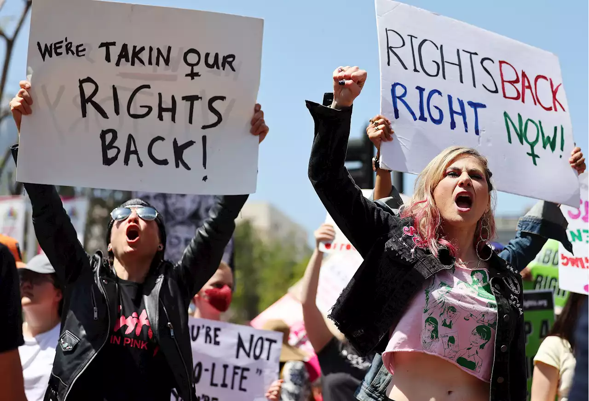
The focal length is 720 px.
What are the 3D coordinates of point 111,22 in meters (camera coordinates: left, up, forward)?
(0.91, 0.88, 3.56)

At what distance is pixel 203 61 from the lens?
3627mm

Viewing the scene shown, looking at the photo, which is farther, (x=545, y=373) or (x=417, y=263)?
(x=545, y=373)

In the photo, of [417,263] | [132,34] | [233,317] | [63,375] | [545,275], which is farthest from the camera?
[233,317]

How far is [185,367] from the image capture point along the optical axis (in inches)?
122

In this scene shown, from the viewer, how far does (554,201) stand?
161 inches

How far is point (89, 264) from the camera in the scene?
3283 mm

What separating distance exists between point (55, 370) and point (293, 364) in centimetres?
228

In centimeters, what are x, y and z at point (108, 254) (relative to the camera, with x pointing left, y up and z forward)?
(91, -26, 353)

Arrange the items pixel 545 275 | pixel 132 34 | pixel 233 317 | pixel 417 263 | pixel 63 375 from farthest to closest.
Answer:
pixel 233 317 → pixel 545 275 → pixel 132 34 → pixel 63 375 → pixel 417 263

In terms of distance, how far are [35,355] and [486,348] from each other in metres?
2.65

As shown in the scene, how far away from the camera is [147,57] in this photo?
359 cm

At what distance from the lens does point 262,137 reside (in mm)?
3631

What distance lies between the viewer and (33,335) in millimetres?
4184

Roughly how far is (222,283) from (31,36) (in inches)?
87.0

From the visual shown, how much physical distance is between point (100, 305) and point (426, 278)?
4.79ft

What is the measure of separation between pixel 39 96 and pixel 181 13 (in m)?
0.81

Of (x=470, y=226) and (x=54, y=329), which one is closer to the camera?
(x=470, y=226)

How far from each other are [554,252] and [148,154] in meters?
4.02

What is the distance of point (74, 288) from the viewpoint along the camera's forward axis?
3199mm

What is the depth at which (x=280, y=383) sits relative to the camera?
4680 mm

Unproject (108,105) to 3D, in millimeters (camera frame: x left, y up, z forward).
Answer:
(912, 467, 3527)

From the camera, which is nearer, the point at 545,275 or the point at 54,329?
the point at 54,329
